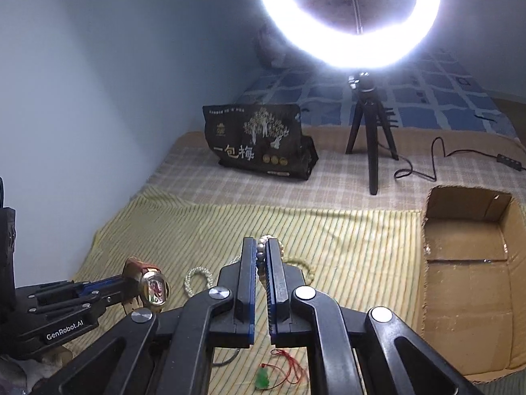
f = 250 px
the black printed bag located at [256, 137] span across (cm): 13.7
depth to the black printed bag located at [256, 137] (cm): 48.3
